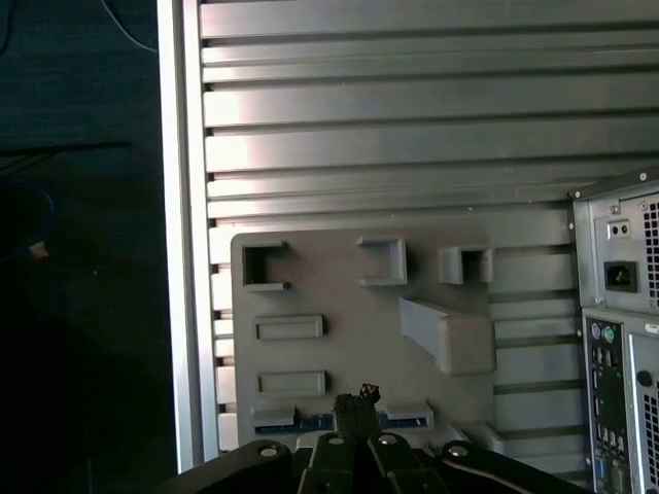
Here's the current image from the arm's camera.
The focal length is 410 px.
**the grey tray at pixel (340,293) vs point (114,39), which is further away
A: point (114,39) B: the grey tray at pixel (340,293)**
A: point (114,39)

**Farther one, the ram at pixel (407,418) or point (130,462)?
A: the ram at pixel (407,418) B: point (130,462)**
B: point (130,462)

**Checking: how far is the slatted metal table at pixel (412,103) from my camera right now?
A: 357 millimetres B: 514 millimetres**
A: 357 millimetres

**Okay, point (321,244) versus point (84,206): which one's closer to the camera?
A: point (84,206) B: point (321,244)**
B: point (321,244)

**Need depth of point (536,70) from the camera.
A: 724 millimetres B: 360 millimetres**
B: 360 millimetres

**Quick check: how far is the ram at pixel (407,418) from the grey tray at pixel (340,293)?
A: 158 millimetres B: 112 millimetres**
B: 112 millimetres

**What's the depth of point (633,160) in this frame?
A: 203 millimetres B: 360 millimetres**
B: 360 millimetres

